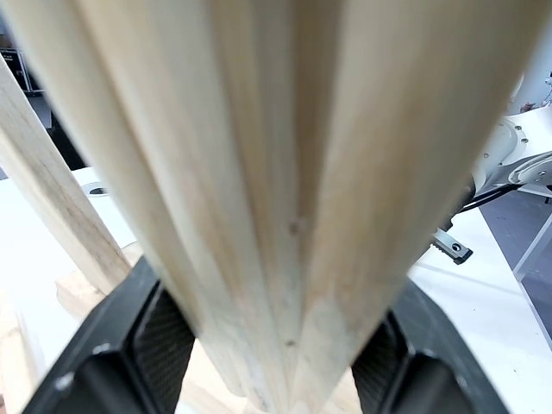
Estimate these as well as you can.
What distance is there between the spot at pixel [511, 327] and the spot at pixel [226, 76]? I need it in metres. about 0.328 metres
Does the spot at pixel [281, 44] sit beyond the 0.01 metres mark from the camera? yes
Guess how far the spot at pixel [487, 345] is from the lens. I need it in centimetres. about 22.0 centimetres
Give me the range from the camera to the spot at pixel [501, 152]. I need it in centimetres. about 23.2 centimetres
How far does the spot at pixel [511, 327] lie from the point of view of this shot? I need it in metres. about 0.241 metres
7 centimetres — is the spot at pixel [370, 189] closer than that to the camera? yes
